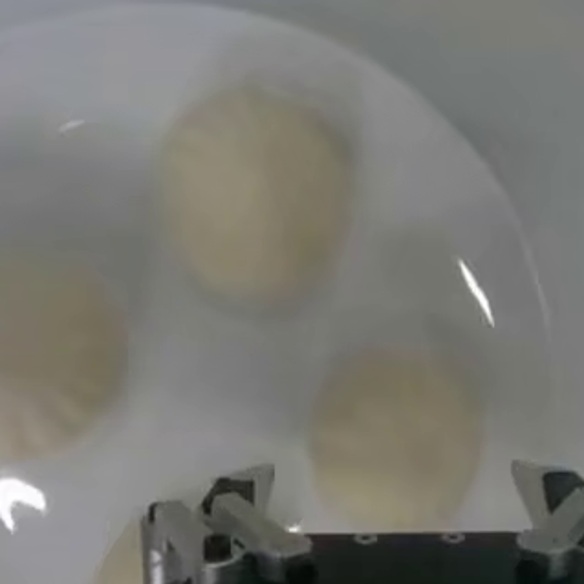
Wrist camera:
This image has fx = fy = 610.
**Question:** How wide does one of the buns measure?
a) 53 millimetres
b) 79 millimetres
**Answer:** b

